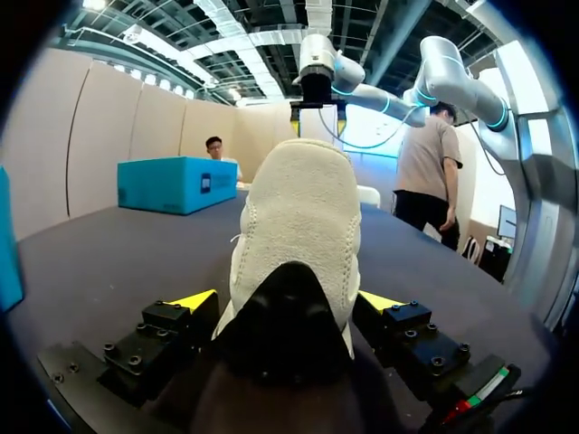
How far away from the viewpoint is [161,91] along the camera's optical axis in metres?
1.458

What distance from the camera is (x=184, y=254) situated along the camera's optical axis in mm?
226

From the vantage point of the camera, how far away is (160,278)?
16.2 centimetres

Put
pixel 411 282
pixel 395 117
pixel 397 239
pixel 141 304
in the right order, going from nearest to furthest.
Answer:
pixel 141 304, pixel 411 282, pixel 397 239, pixel 395 117

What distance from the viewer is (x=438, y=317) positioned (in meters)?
0.127

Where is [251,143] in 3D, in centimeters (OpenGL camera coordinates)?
(-51.9, 109.5, -249.5)

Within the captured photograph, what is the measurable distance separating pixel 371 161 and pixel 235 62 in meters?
4.498

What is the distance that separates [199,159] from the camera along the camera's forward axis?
436mm

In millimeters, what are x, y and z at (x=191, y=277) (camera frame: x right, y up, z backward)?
(-103, -59, -179)

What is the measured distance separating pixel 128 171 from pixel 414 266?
0.709m

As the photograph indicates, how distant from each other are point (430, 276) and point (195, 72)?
578.6 centimetres

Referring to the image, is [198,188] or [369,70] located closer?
[198,188]

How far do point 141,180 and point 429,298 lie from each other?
0.640 metres

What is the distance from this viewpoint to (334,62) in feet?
1.245

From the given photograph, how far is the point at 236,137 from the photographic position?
2.560 meters

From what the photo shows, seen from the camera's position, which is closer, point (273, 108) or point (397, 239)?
point (397, 239)

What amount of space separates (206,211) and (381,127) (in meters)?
1.870

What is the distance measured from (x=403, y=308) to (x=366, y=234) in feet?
1.158

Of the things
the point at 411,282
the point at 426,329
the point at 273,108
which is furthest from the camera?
the point at 273,108

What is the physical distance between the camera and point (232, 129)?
255.2 cm

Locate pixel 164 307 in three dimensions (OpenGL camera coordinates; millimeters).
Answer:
(-54, -38, -65)

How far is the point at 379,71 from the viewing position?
3.081 metres

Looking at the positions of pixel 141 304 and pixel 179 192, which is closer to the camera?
pixel 141 304
